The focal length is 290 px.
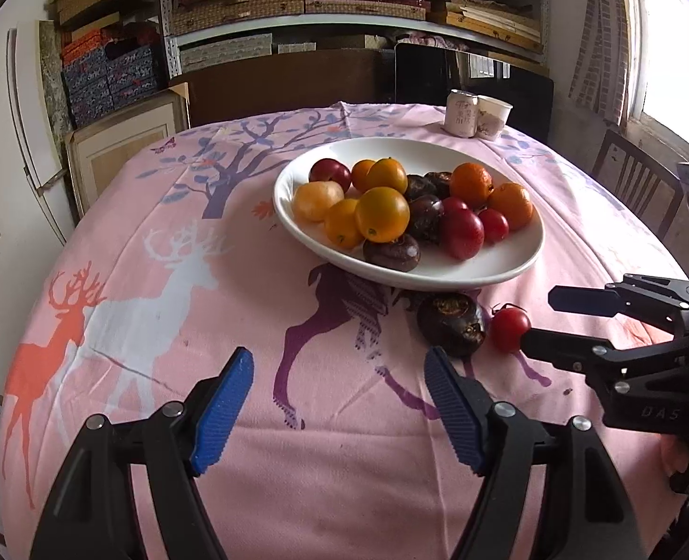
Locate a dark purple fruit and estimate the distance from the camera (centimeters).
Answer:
(452, 323), 16.3 centimeters

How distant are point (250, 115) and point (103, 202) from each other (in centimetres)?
90.2

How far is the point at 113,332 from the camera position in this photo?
0.556ft

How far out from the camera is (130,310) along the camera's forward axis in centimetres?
18.6

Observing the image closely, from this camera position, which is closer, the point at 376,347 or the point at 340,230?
the point at 376,347

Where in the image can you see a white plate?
[493, 270]

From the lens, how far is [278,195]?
23.3 cm

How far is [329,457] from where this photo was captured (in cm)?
12.9

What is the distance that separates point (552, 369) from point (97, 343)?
33.7cm

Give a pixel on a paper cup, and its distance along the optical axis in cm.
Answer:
[493,117], 44.4 cm

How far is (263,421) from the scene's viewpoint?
0.463 feet

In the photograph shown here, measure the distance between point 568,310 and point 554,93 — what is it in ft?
5.679

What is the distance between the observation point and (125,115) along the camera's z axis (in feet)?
2.618

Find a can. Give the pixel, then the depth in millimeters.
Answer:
[461, 112], 449 millimeters

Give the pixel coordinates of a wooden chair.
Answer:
(635, 185)

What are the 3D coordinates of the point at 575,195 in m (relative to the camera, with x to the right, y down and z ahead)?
(0.358, -0.129, 0.329)

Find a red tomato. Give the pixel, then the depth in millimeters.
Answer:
(510, 329), 158 millimeters

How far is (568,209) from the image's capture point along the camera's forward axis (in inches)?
12.00

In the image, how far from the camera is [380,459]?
0.418 feet

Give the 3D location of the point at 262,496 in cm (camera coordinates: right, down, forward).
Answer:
(-4.0, 10.8, 11.0)

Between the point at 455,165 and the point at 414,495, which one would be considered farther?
the point at 455,165

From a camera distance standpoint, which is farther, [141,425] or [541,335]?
[541,335]

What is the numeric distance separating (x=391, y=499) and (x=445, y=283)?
12.5 cm
